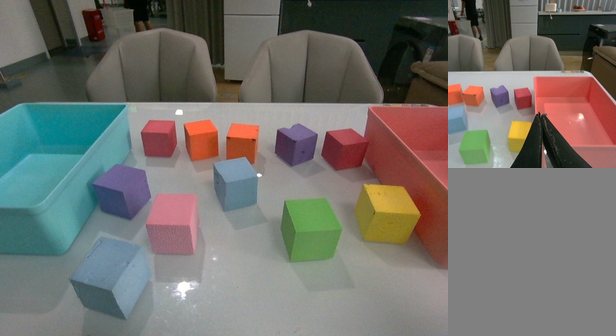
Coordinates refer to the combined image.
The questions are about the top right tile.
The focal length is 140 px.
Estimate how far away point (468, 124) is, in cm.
49.8
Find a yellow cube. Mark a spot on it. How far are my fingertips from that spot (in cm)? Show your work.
Where the fingertips would meet: at (534, 116), depth ≈ 10.0 cm
Yellow cube: at (519, 134), depth ≈ 37.4 cm
Ahead = object depth − fingertip depth = 37.4 − 10.0 = 27.4 cm
Right of the fingertips ≈ -1.9 cm
Down from the fingertips ≈ 10.9 cm
Distance = √(ahead² + right² + down²) = √(27.4² + (-1.9)² + 10.9²) = 29.5 cm
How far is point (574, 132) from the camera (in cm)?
45.4
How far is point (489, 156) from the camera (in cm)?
39.0
